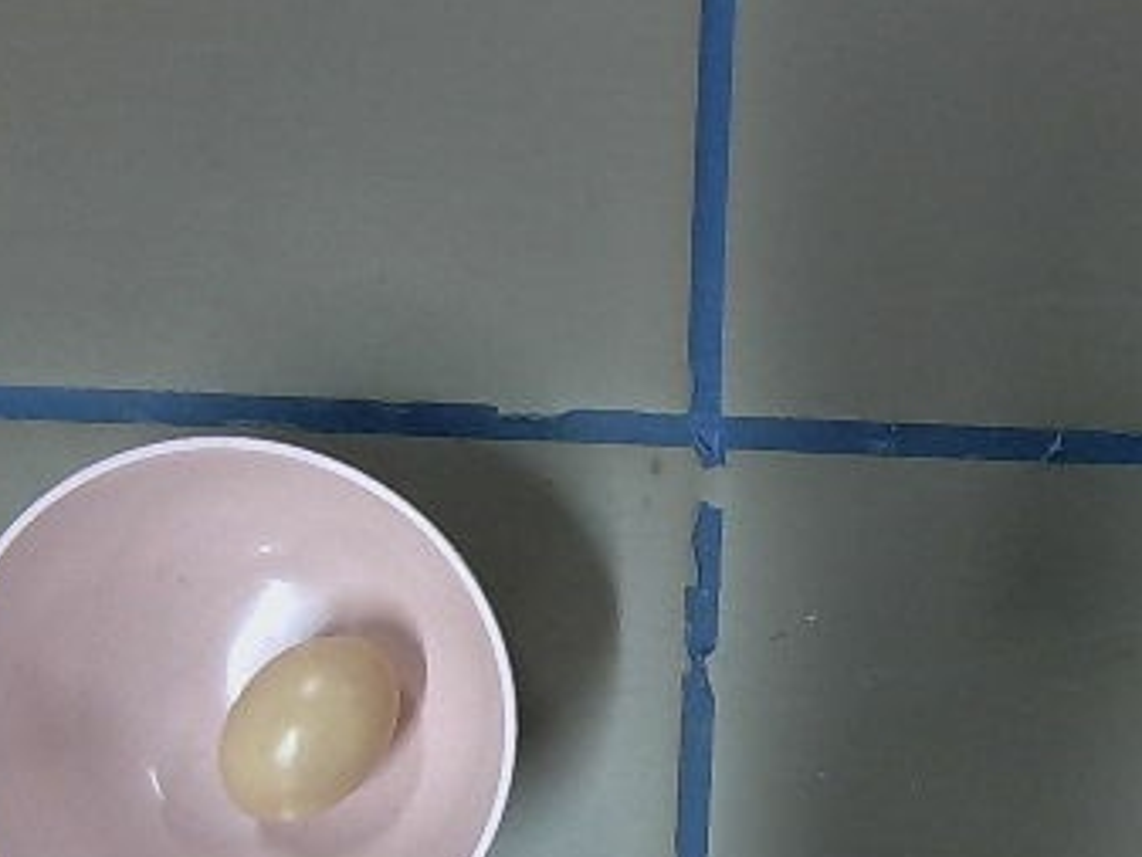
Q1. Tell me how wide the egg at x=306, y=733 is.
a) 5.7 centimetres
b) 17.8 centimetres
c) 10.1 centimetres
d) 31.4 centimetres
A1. a) 5.7 centimetres

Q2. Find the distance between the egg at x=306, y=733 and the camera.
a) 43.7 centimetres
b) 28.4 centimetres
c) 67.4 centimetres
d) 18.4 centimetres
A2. a) 43.7 centimetres

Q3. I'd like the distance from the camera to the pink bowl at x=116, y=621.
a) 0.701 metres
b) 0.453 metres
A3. b) 0.453 metres

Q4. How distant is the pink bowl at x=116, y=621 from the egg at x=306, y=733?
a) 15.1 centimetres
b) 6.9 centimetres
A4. b) 6.9 centimetres

